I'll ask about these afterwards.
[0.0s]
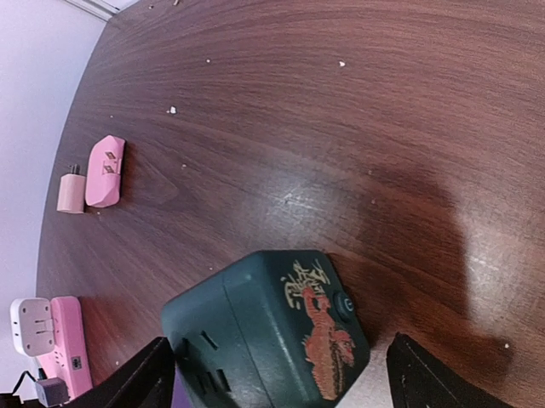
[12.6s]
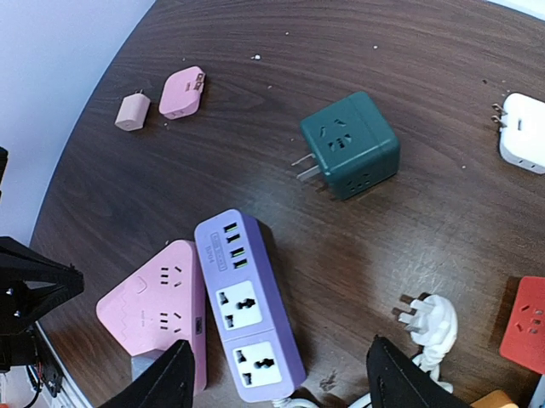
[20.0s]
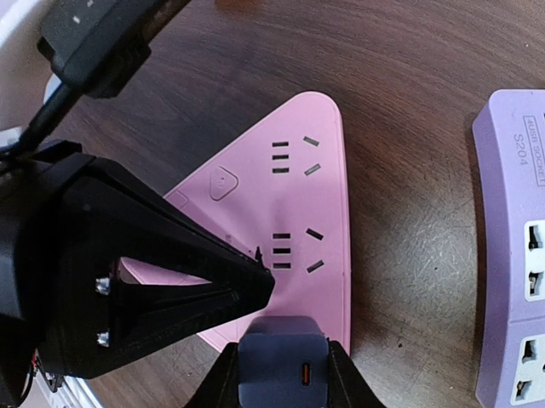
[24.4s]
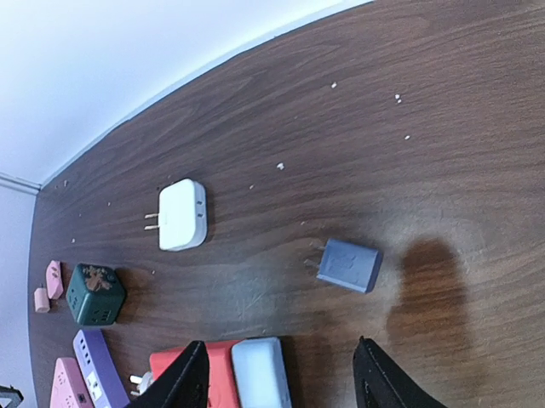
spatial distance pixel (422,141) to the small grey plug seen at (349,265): 11 centimeters.
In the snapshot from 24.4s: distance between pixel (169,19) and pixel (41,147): 44 centimeters.
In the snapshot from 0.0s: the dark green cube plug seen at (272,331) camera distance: 7 centimeters.
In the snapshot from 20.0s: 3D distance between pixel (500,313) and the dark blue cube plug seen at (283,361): 10 centimeters.
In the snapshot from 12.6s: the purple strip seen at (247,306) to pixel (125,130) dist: 31 centimeters.
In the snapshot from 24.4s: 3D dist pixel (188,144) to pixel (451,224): 27 centimeters.
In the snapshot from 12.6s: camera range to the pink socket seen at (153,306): 24 centimeters.
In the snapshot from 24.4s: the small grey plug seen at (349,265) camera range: 17 centimeters.
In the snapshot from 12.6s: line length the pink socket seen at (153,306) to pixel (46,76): 48 centimeters.
